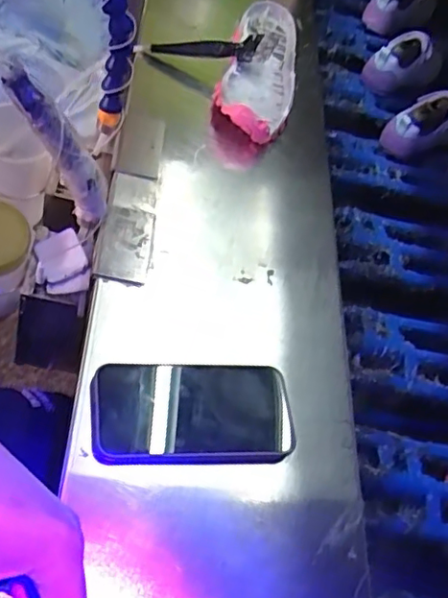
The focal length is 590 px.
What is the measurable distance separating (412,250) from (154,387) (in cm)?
40.9

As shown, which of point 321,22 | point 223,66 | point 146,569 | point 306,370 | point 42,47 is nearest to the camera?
point 146,569

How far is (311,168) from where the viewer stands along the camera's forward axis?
719 millimetres

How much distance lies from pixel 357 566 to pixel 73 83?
2.375 feet

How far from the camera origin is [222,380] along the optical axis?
0.504 metres

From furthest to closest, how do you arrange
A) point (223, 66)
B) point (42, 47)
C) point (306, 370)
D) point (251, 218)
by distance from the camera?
point (42, 47)
point (223, 66)
point (251, 218)
point (306, 370)

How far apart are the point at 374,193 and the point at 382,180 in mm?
32

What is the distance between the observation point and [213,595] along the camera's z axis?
16.61 inches

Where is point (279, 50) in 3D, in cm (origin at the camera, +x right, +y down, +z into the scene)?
(7.2, -33.0, 80.6)

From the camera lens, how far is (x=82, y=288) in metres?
0.580

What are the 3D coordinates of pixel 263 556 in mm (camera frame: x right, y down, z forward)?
(29, 194, 446)

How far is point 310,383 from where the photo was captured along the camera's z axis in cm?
53.5

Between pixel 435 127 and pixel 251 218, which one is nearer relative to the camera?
pixel 251 218

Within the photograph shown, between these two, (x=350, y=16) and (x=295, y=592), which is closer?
(x=295, y=592)

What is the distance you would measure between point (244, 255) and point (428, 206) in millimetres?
313

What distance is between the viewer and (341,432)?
52.0cm

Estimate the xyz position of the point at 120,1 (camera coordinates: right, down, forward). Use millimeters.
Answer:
(-97, -277, 551)

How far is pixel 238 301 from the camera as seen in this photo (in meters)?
0.575

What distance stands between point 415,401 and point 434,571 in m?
0.161

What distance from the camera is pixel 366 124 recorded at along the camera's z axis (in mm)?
886

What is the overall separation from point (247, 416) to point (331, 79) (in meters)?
0.617

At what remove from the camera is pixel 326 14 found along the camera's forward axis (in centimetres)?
100.6

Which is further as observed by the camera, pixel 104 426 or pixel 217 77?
pixel 217 77
